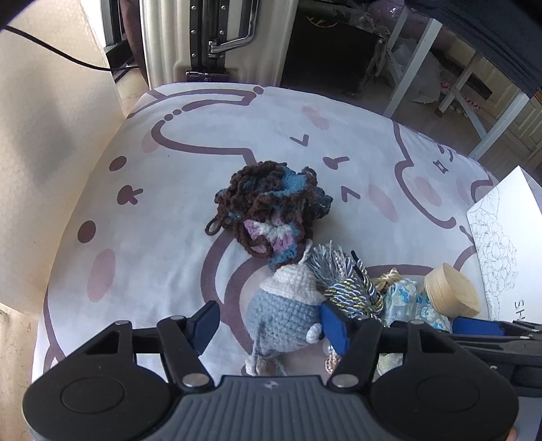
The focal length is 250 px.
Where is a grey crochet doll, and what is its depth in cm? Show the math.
Location: (283, 313)
Edge pixels: (247, 308), (319, 307)
Span in the image = √((319 - 247)² + (308 - 307)²) = 72 px
Real span ≈ 4.4 cm
Depth = focal length · real span / span in the image = 250 · 4.4 / 72 = 15.3 cm
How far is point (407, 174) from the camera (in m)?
0.289
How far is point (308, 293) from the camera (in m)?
0.143
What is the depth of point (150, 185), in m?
0.226
